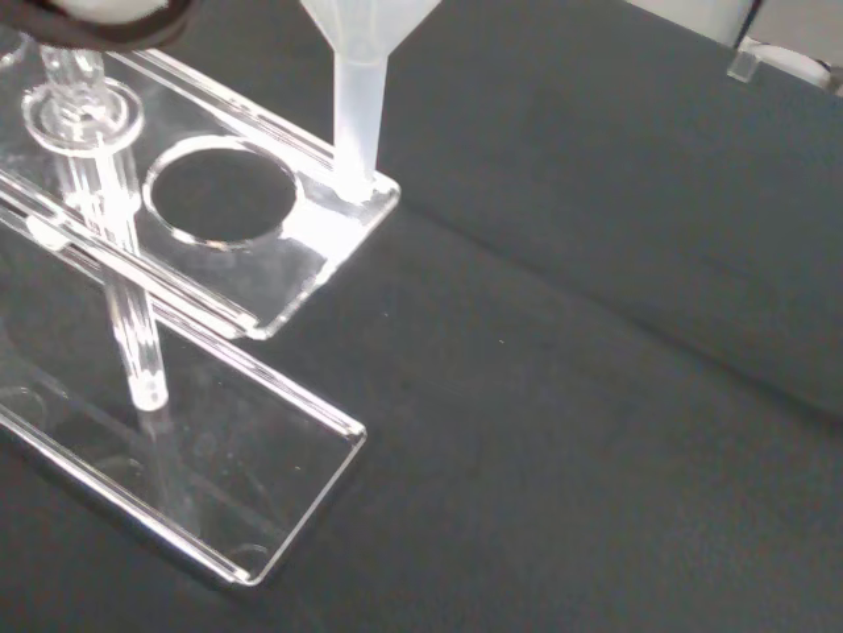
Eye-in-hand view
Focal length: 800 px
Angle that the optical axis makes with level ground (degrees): 52
